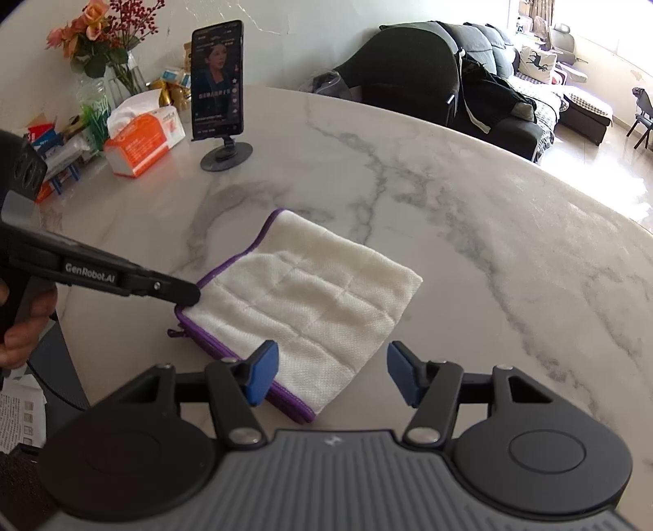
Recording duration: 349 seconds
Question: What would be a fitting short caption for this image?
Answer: Gripper facing a folded cloth

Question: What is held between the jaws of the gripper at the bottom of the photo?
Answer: Nothing, the jaws are open

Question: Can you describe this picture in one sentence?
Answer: A black gripper with blue-tipped jaws faces a folded white cloth with purple edging on a marble-patterned table, with a phone on a stand, tissues and flowers behind it.

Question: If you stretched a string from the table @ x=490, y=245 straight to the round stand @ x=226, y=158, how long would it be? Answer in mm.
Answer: 372

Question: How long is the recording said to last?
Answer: The recording is said to last 349 seconds.

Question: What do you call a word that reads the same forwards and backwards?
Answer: A word that reads the same in both directions is called a palindrome.

